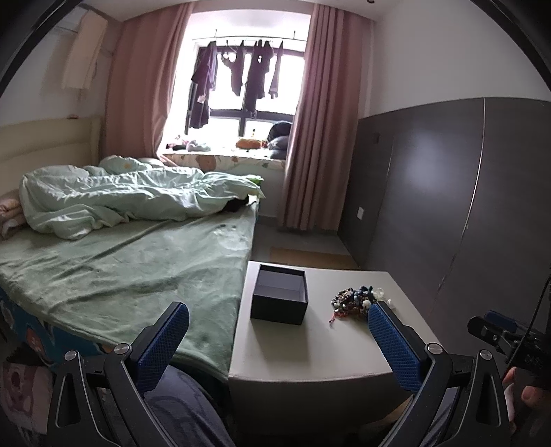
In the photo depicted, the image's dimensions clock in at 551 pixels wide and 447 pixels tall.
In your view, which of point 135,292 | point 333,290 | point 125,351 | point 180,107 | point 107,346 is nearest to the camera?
point 125,351

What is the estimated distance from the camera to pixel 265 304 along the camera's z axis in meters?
0.364

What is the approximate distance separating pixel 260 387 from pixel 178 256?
1.360 ft

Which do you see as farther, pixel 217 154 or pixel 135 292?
pixel 217 154

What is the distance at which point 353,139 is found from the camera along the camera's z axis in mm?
1783

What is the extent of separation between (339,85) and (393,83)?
54.7 centimetres

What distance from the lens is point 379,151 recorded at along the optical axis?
1362 millimetres

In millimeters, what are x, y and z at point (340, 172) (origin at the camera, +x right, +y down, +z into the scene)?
(582, -462, 1837)

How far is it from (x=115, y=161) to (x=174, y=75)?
1.025 meters

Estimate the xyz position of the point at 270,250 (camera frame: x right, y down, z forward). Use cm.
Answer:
(-3.9, 20.4, 161.5)

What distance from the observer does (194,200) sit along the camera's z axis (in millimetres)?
866

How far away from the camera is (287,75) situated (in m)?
2.316

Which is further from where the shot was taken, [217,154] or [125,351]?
[217,154]

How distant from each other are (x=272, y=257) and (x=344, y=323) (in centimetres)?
114.9

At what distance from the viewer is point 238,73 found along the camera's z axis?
1.956 metres

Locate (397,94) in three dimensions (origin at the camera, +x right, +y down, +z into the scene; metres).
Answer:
(0.833, -0.910, 1.110)

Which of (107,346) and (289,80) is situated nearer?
(107,346)

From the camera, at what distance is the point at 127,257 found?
488 millimetres

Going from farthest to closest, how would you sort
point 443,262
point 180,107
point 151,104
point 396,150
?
point 180,107 → point 151,104 → point 396,150 → point 443,262

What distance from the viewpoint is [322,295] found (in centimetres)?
47.8

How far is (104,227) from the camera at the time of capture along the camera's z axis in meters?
0.645

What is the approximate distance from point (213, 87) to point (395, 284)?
105.84 inches

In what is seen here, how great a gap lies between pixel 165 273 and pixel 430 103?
4.397 feet
